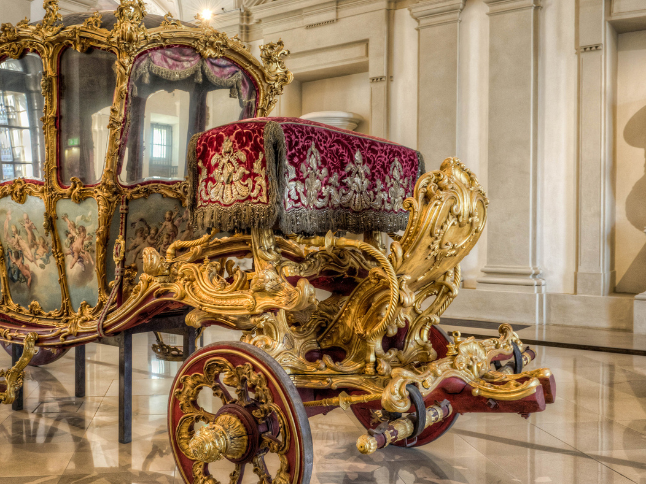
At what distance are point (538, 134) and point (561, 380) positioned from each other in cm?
368

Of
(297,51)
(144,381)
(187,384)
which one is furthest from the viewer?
(297,51)

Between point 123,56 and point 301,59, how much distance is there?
669 cm

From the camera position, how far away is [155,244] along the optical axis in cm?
289

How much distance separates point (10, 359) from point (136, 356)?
91 centimetres

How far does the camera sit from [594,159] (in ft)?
23.1

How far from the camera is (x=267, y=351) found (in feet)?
7.02

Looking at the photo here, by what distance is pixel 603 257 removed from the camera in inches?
274

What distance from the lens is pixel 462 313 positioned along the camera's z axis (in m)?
7.43

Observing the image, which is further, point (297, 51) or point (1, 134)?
point (297, 51)

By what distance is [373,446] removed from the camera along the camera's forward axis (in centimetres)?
186

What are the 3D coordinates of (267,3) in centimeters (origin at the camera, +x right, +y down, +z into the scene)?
(-79, -333, 928)

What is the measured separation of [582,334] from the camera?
6393 millimetres

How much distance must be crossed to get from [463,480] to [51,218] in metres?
2.08

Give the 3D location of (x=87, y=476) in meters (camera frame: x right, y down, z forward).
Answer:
(-0.90, 0.90, 2.46)

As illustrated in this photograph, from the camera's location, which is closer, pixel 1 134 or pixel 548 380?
pixel 548 380

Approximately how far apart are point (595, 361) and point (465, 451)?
254 centimetres

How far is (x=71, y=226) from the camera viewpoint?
293 centimetres

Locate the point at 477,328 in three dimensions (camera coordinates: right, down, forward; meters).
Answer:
(1.50, 0.85, 6.54)

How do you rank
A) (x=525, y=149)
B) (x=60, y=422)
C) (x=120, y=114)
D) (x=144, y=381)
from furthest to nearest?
(x=525, y=149) > (x=144, y=381) > (x=60, y=422) > (x=120, y=114)

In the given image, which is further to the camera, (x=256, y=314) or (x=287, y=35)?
(x=287, y=35)

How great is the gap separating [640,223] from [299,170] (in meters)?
5.89

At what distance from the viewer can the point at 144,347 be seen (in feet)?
17.8
